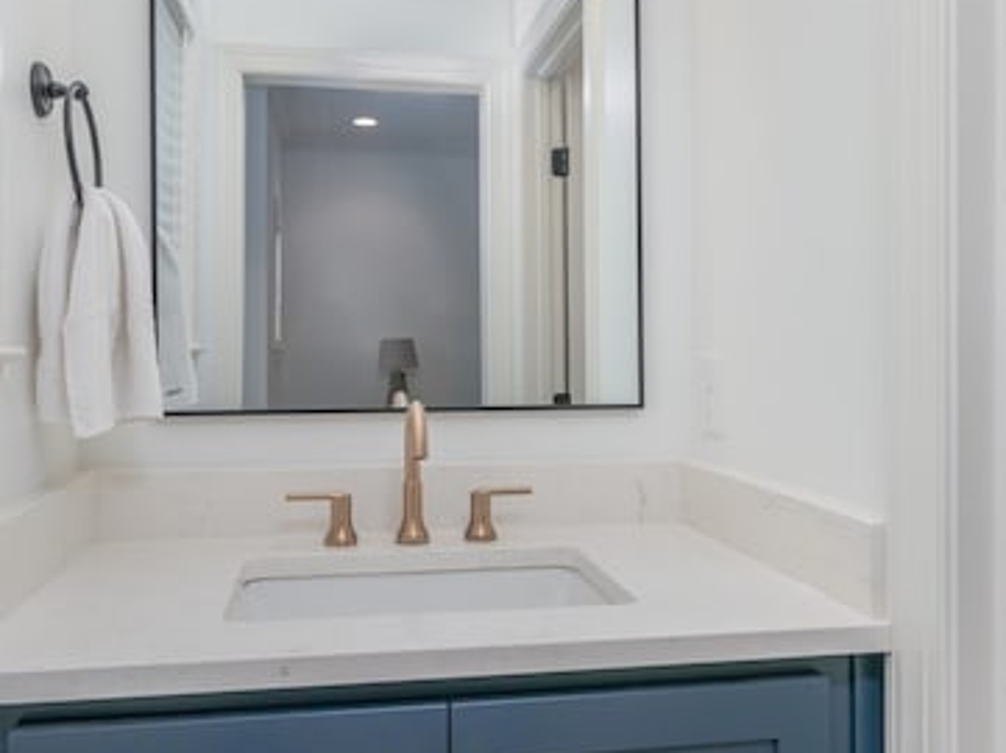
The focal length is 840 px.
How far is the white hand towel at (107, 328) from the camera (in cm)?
112.0
